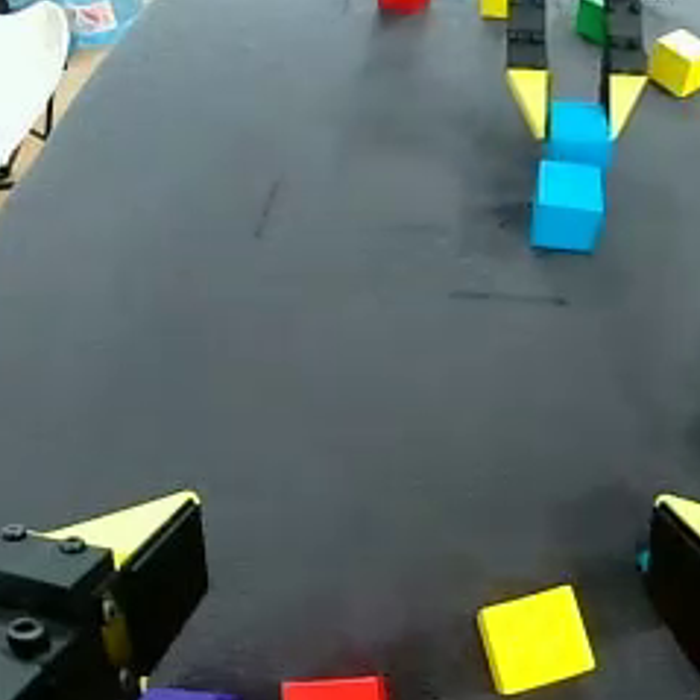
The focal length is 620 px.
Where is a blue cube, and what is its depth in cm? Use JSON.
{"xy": [566, 206], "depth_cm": 27.2}
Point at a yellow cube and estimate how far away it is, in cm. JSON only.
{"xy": [534, 639], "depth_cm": 16.8}
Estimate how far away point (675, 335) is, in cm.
26.5
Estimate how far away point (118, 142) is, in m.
0.353
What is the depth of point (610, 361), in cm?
25.8
